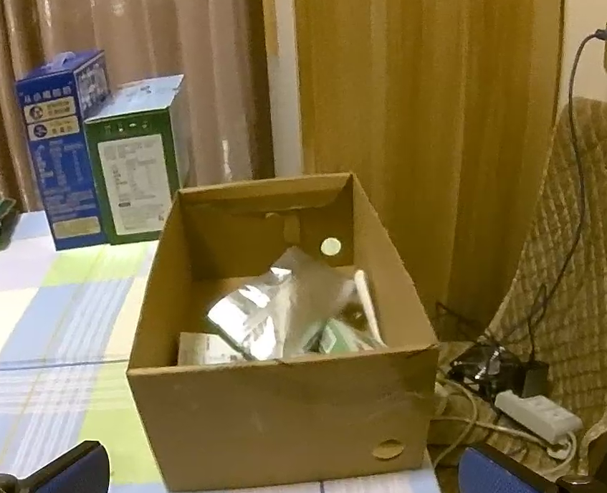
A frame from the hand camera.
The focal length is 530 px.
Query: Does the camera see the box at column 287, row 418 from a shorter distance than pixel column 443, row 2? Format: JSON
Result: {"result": true}
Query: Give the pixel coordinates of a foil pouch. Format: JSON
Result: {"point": [258, 317]}
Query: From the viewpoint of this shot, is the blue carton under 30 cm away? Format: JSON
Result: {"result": false}
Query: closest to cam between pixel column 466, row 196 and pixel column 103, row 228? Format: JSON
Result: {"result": "pixel column 103, row 228"}
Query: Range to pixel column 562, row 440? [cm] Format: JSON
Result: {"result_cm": 74.2}
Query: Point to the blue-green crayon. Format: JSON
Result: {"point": null}
